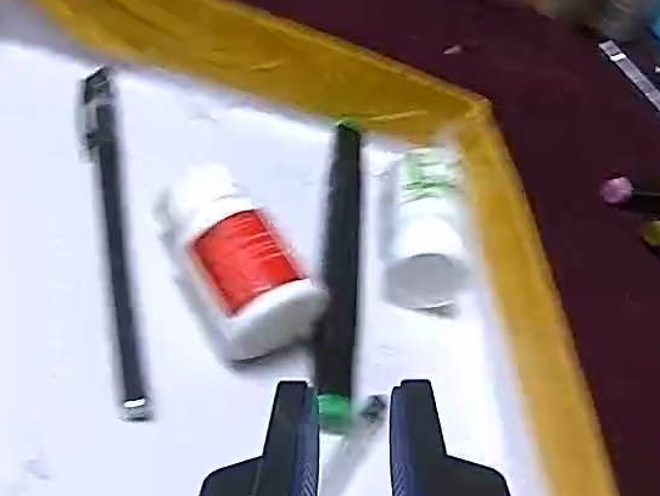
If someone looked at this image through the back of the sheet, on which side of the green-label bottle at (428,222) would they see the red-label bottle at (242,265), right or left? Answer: right
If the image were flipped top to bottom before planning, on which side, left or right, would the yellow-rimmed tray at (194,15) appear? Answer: left
